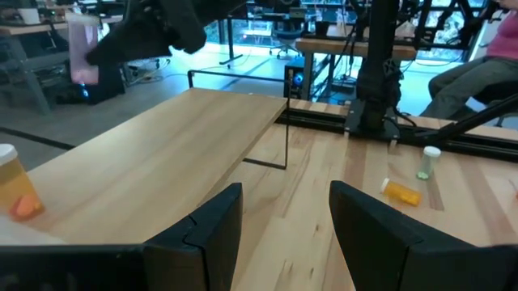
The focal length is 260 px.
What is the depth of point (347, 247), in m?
0.089
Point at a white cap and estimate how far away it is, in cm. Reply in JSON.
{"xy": [8, 150], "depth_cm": 19.5}
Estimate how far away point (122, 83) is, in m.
3.254
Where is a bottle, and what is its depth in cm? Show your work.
Location: (432, 152)
Edge pixels: (420, 178), (434, 147)
Span in pixels = sqrt((434 - 420)**2 + (178 - 147)**2) = 34 px
Real span ~ 6.5 cm
Depth = focal length * real span / span in pixels = 260 * 6.5 / 34 = 49.7 cm
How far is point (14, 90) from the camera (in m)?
3.022
